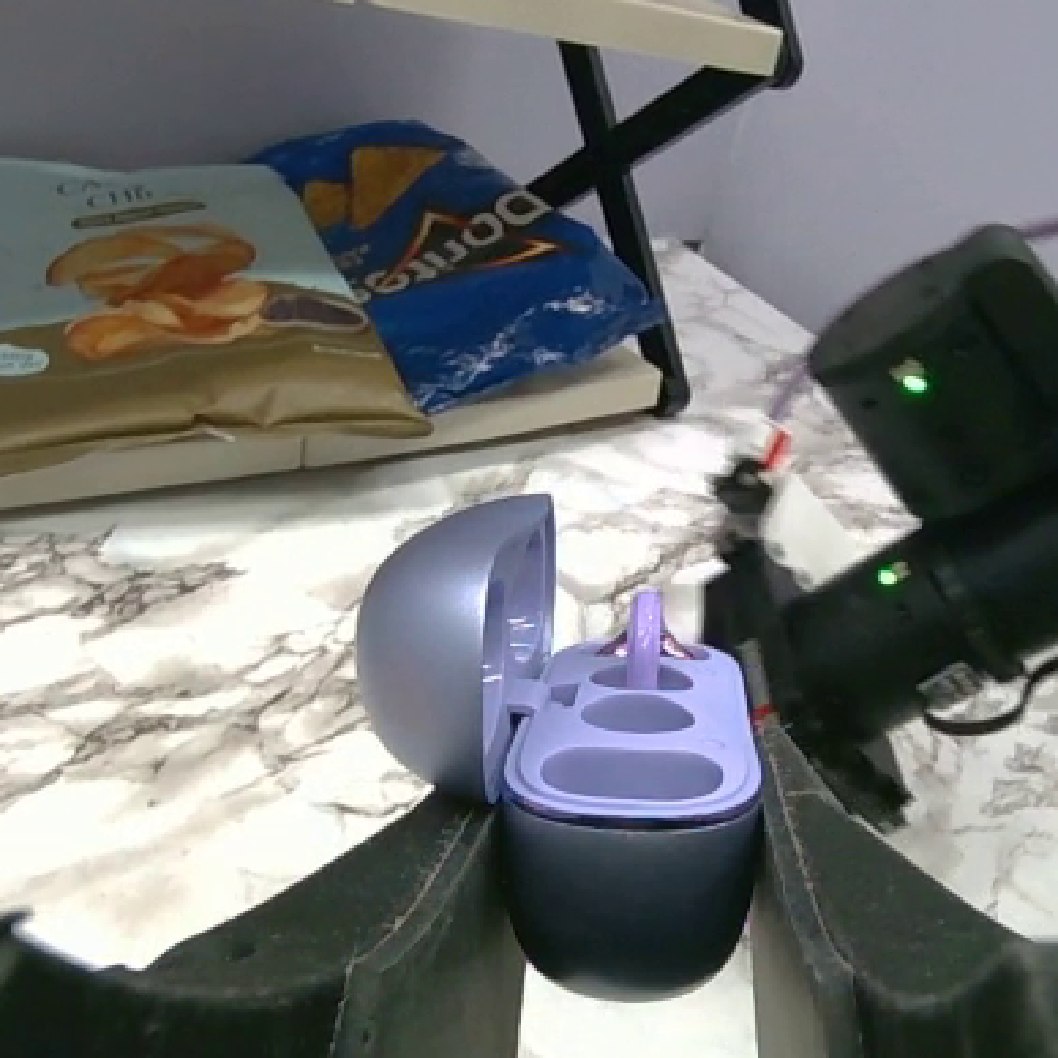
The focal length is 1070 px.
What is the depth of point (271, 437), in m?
0.463
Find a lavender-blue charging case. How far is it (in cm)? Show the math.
Pixel: (623, 789)
Edges: (436, 521), (729, 955)
Span in the image = sqrt((729 - 436)**2 + (955 - 521)**2) = 524 px
Actual span ~ 5.5 cm
Depth = focal length * actual span / span in the image = 1070 * 5.5 / 524 = 11.2 cm
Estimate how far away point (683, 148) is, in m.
0.935
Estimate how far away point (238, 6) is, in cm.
61.7
